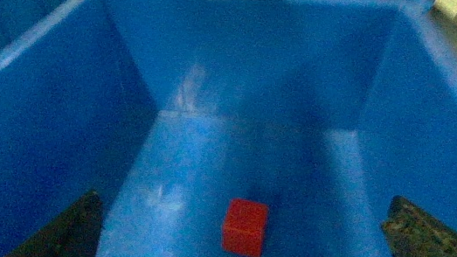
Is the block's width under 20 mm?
No
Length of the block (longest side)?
~52 mm
